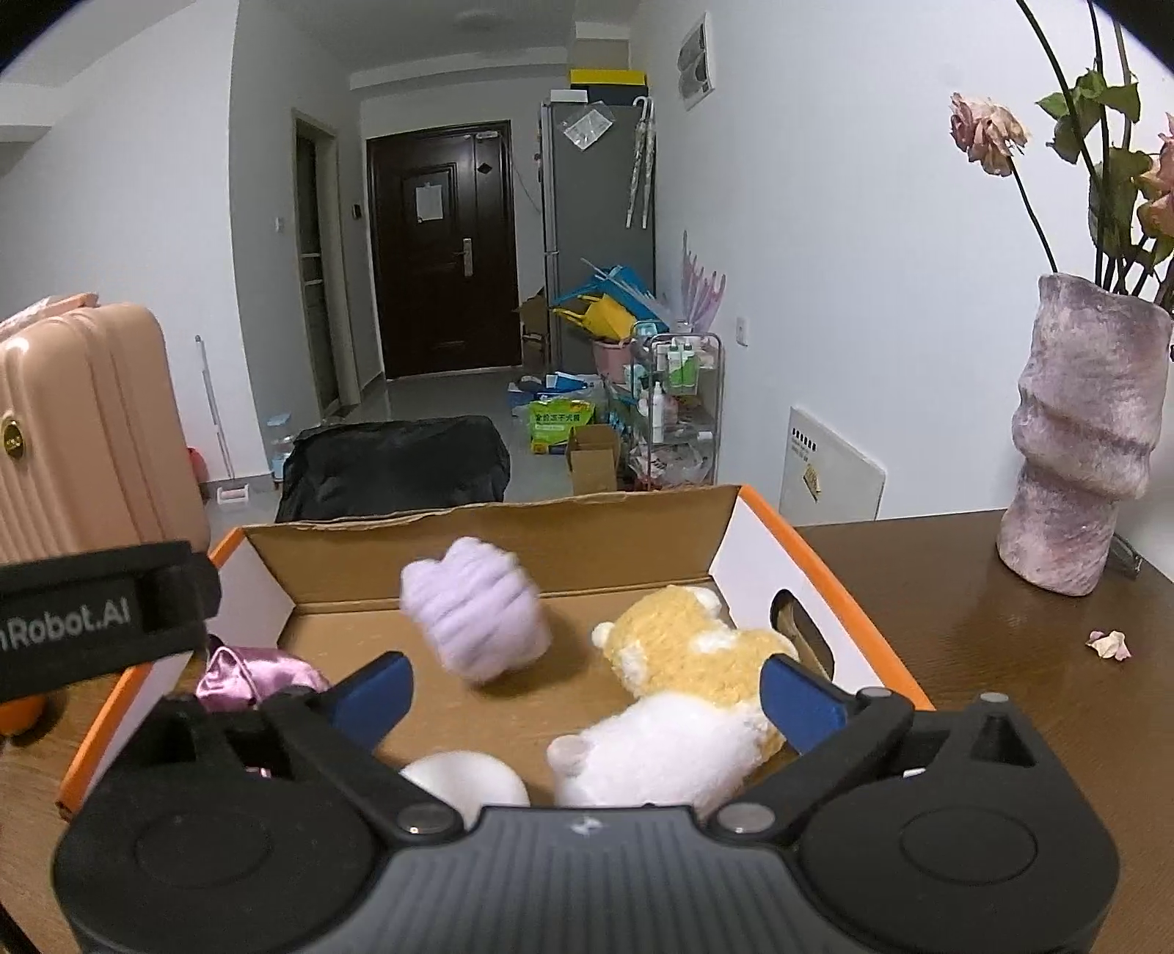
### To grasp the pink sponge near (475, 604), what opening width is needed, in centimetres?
It's about 5.9 cm across.

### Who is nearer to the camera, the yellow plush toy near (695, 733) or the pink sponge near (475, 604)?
The yellow plush toy is closer to the camera.

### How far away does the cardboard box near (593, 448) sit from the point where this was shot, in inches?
It's roughly 77.9 in from the lens.

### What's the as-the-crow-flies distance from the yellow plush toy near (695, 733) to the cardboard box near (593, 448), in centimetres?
~182.7 cm

